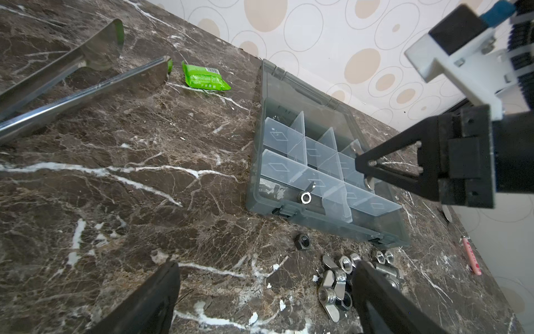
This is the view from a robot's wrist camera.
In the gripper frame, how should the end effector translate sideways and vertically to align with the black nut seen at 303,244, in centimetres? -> right 5.9 cm, then down 13.5 cm
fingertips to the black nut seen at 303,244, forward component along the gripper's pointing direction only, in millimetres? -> 140 mm
